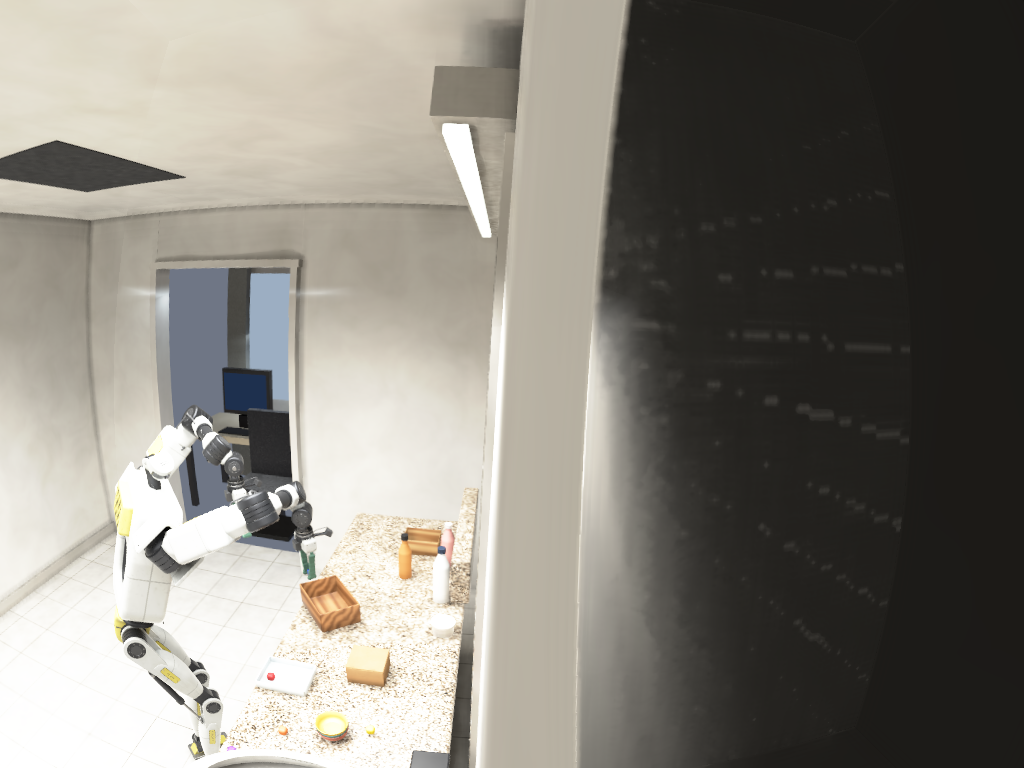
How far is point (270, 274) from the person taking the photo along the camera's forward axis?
4.83 m

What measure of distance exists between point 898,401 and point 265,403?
4.93 metres

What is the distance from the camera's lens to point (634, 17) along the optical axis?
0.23 m

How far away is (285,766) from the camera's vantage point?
3.367 feet

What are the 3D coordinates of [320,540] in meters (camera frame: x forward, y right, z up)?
(3.477, -1.428, -1.167)

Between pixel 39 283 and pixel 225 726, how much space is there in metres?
3.23

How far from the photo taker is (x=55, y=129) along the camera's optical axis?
101.1cm

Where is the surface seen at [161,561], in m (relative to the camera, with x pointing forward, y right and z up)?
(1.208, -1.055, -0.535)

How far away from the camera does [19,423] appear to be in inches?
93.81

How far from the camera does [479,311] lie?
3190mm

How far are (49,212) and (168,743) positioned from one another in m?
3.42

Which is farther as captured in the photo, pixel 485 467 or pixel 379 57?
pixel 379 57

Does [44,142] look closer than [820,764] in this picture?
No

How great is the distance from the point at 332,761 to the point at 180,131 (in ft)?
6.49

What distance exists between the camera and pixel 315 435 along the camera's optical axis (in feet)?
10.90

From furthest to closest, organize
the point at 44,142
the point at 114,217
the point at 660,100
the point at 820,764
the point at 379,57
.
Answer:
the point at 114,217 → the point at 44,142 → the point at 379,57 → the point at 660,100 → the point at 820,764

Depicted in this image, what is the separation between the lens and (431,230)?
3.09m

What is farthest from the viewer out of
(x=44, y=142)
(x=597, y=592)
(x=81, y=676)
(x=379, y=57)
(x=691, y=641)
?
(x=81, y=676)

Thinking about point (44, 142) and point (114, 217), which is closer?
point (44, 142)

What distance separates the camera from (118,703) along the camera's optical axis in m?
1.77

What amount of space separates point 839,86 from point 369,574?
7.734 ft

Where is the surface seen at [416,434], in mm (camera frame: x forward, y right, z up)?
(3334, -638, -337)

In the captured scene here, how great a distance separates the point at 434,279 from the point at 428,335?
361mm
